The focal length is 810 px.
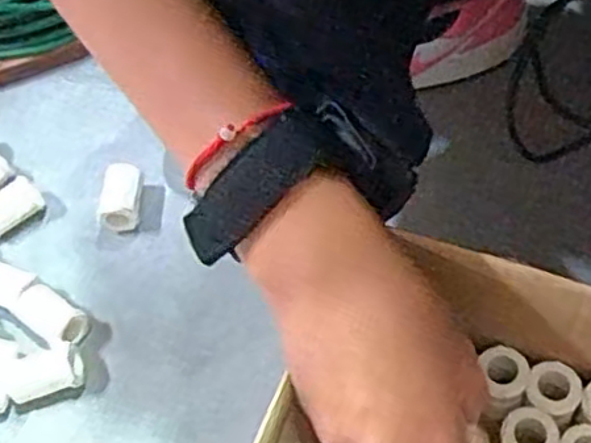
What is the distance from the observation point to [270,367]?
464 millimetres

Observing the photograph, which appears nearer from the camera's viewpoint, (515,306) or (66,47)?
(515,306)

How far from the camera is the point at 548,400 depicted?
390mm

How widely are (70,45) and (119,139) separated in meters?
0.10

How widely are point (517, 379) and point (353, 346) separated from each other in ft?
0.43

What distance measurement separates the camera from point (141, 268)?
0.52 meters

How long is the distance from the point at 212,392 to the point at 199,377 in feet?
0.04

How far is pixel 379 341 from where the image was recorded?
300mm

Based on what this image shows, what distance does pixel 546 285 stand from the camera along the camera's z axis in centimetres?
35.2

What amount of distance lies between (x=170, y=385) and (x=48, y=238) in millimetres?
145

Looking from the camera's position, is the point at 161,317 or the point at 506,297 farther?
the point at 161,317

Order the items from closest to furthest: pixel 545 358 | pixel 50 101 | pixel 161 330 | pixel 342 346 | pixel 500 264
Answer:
pixel 342 346
pixel 500 264
pixel 545 358
pixel 161 330
pixel 50 101

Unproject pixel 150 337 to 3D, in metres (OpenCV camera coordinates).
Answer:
(-0.085, 0.068, 0.487)

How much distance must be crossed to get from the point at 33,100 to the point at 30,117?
0.061 feet

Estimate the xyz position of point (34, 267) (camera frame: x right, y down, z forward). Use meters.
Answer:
(-0.168, 0.029, 0.532)

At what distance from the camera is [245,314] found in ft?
1.58

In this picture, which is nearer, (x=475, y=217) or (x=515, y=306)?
(x=515, y=306)

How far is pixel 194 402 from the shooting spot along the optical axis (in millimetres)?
460

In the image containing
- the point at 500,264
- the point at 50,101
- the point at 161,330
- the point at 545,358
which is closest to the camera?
the point at 500,264

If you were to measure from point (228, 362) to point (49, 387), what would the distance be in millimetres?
104

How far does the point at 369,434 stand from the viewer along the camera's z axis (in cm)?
31.0

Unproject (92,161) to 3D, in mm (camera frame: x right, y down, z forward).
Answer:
(-140, -42, 563)

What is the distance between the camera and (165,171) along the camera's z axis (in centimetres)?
55.3
